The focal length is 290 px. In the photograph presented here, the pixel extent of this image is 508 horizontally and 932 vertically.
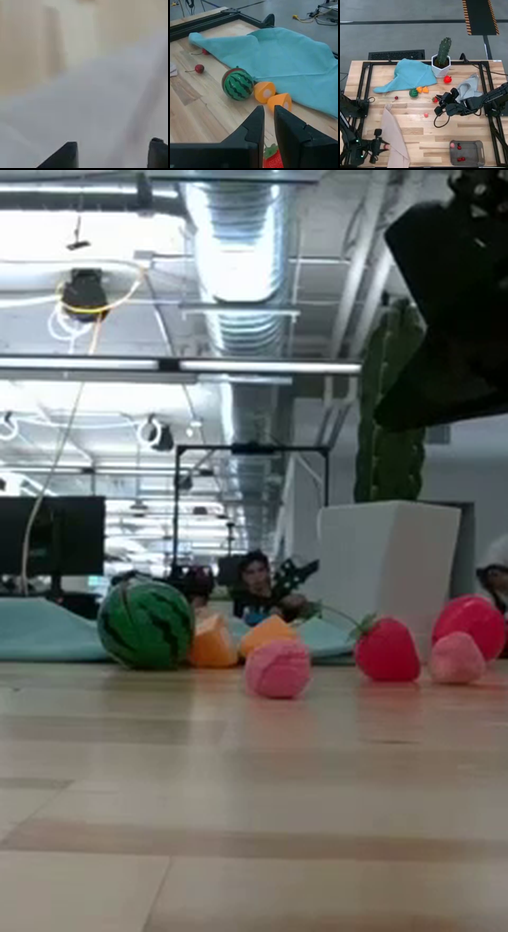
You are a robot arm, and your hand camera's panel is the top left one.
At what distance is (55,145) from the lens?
0.168m

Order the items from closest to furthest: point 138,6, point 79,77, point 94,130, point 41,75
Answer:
point 94,130 < point 79,77 < point 41,75 < point 138,6

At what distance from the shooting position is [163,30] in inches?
9.53

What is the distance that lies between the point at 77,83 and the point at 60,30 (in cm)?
7.6

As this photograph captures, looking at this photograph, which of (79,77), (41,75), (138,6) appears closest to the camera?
(79,77)

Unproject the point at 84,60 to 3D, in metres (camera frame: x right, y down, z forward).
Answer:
(0.000, -0.018, 0.226)

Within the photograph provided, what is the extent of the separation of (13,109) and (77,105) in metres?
0.040

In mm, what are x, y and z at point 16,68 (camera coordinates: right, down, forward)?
(-53, -12, 226)

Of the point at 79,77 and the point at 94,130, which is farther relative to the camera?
the point at 79,77

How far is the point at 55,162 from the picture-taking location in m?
0.085

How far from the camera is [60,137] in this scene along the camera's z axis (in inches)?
6.73

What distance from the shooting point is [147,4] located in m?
0.264

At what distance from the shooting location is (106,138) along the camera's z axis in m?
0.171

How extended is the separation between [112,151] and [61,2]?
0.531 feet

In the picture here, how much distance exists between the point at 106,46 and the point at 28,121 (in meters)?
0.096

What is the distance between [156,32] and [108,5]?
53 millimetres

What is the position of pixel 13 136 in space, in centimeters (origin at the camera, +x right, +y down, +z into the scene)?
(-4.2, 3.2, 16.9)

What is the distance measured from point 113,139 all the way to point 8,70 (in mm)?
104

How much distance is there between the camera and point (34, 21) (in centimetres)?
25.8

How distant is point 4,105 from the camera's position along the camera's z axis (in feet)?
0.597

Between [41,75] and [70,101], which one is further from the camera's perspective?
[41,75]

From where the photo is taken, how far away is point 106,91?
188 millimetres

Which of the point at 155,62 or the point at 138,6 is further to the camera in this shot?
the point at 138,6
